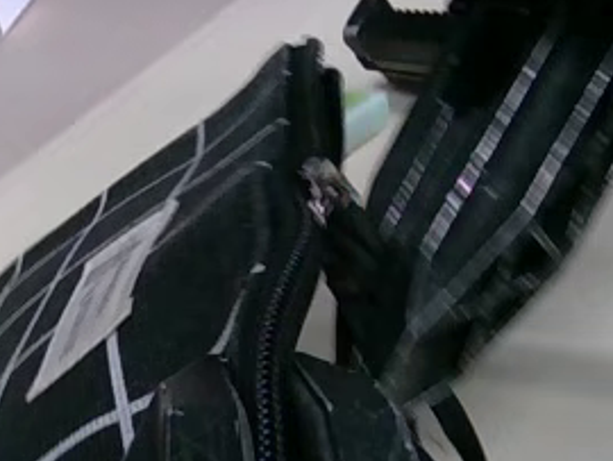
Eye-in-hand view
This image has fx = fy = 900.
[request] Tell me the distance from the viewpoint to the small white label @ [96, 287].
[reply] 15.7 centimeters.
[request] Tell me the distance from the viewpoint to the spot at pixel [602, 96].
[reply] 14.1 centimeters.
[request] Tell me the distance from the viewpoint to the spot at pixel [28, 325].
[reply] 18.1 centimeters.
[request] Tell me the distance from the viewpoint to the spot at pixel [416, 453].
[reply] 7.5 centimeters.
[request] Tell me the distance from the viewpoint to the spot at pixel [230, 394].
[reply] 8.1 centimeters.
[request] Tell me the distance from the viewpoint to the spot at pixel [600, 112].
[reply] 14.2 centimeters.
